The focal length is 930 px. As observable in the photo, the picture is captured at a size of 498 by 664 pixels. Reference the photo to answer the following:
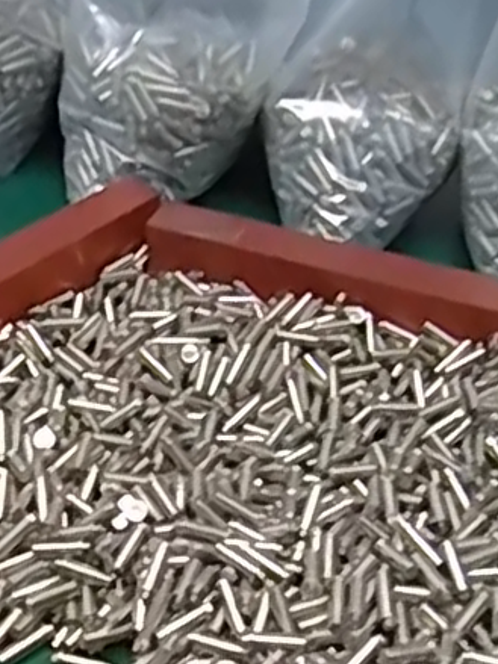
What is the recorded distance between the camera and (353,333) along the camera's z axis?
0.44 m

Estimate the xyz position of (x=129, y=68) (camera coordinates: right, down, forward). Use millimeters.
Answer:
(-65, -142, 500)

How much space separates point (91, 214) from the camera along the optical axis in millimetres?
478

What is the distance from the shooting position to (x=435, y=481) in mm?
372

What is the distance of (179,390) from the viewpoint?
411 mm

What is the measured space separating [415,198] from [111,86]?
0.18 m

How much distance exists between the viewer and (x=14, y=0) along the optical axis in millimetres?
527

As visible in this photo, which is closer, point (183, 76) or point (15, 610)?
point (15, 610)

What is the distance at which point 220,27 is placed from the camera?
509 millimetres

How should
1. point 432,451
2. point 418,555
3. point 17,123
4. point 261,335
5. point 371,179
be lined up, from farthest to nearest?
point 17,123
point 371,179
point 261,335
point 432,451
point 418,555

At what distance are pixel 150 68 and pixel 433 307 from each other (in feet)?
0.66

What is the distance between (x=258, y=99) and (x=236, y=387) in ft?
0.58

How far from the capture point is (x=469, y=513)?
1.164ft

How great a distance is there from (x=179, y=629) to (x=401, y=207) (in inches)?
10.66

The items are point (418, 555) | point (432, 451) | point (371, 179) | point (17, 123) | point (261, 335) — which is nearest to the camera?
point (418, 555)

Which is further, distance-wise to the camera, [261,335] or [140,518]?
[261,335]

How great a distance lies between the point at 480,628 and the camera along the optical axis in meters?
0.31

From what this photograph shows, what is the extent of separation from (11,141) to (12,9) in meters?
0.08

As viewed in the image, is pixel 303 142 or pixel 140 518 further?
pixel 303 142

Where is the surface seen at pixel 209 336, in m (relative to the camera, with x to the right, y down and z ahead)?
(-0.018, 0.002, 0.434)

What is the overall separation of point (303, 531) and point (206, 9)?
0.30m

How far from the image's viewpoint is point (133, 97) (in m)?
0.50

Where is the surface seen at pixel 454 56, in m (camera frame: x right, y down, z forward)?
(0.104, -0.140, 0.470)
